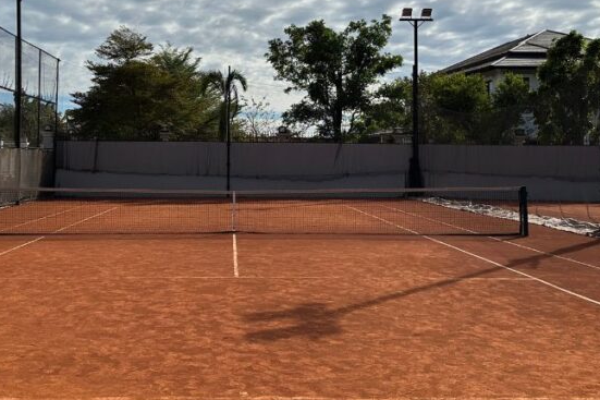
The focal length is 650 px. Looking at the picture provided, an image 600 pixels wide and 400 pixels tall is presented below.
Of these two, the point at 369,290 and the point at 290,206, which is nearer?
the point at 369,290

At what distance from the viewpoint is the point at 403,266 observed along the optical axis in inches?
451

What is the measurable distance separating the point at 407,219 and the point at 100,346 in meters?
15.6

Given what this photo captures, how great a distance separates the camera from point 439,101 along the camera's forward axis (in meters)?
46.9

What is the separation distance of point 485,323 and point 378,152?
24.1m

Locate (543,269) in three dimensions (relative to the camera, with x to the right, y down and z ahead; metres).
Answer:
(3.99, 1.13, 11.46)

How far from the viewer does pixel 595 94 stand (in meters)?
33.5

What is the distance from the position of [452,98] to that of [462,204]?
23374mm

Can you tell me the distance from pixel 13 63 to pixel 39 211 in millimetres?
5926

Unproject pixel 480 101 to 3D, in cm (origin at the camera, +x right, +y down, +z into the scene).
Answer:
(1272, -705, 4820)

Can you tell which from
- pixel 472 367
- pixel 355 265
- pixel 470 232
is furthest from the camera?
pixel 470 232

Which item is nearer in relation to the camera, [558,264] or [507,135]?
[558,264]

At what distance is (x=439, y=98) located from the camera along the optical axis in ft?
155

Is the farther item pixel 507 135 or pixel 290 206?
pixel 507 135

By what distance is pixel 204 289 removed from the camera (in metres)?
8.98

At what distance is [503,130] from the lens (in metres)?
31.7

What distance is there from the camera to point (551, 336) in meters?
7.07

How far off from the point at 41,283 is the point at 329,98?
102 feet

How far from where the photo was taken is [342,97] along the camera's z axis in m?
38.6

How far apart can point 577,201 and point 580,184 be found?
1.14 metres

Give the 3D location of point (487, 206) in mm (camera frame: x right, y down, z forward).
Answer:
(6775, 201, 25016)

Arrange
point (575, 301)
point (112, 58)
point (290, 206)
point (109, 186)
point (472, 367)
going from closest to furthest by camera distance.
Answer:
point (472, 367), point (575, 301), point (290, 206), point (109, 186), point (112, 58)

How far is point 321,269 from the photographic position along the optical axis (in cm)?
1081
